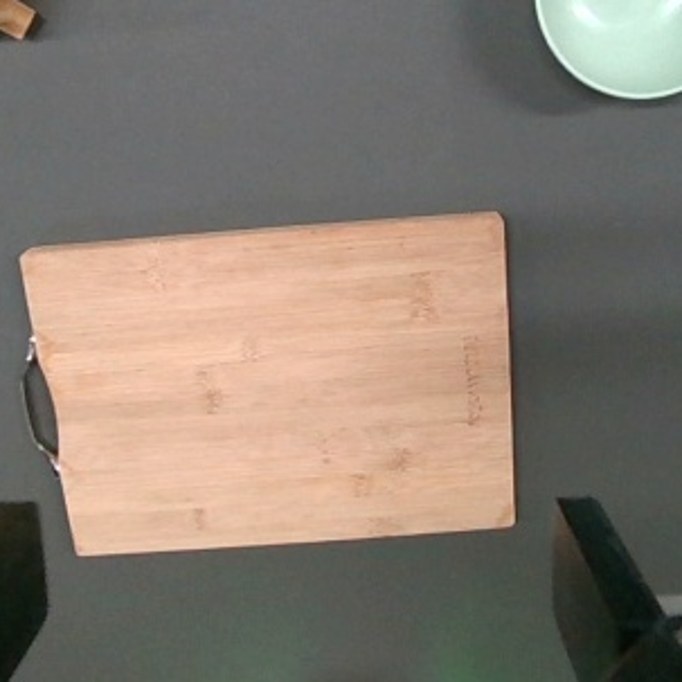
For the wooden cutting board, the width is 32 centimeters.
